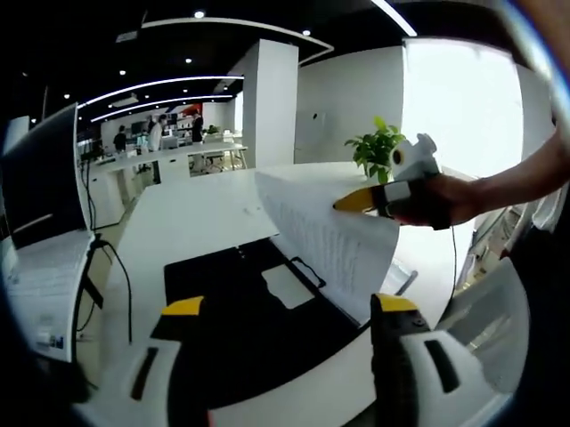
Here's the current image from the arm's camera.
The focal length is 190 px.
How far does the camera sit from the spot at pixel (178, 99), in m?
approximately 4.80 metres
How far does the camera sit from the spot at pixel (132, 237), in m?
approximately 0.42 metres
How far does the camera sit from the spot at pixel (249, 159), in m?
approximately 3.03 metres
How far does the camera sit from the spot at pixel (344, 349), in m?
approximately 0.21 metres
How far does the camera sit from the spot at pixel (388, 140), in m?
approximately 0.81 metres
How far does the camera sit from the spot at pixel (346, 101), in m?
approximately 2.68 metres
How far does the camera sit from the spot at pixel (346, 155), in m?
approximately 2.97 metres
